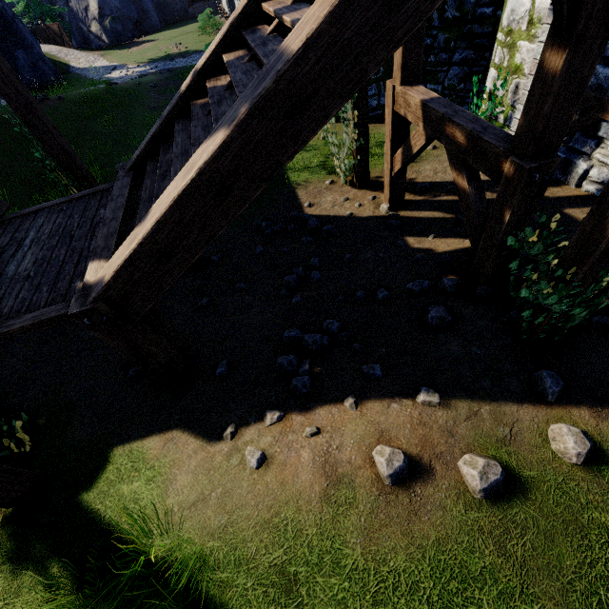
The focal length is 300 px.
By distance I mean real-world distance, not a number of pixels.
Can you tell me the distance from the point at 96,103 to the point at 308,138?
1779cm

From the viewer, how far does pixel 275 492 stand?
2771mm

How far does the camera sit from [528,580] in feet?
7.48

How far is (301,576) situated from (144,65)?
110 ft

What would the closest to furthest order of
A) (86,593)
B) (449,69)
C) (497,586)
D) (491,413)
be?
(497,586), (86,593), (491,413), (449,69)

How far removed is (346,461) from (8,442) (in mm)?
4131

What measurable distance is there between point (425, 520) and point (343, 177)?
24.6 feet

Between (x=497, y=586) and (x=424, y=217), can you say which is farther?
(x=424, y=217)

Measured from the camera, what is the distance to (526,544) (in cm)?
241

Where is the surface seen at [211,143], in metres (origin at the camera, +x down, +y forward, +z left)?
(-1.29, 2.44, 0.74)

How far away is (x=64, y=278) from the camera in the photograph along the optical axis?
3768 mm

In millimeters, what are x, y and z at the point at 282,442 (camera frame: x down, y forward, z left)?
(1425, 3135, 230)

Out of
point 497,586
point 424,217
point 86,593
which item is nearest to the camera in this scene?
point 497,586

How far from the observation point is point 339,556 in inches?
94.9

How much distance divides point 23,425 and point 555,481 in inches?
254

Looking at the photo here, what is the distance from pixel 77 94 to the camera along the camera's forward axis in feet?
50.0

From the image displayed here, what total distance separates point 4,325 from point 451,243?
6.75m

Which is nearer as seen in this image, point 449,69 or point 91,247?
point 91,247

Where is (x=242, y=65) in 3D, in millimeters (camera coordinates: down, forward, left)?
(-2860, 3639, 745)

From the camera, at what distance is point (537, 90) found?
2.88 m

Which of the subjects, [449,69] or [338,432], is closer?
[338,432]

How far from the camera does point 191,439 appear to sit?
3512mm

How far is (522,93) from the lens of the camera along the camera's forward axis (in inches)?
237
